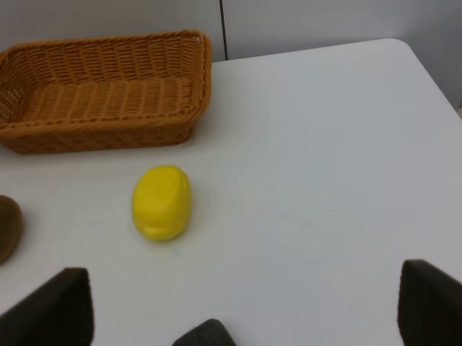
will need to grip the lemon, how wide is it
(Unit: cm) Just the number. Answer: 6.1
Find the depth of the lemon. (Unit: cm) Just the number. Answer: 41.9
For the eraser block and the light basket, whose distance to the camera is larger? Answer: light basket
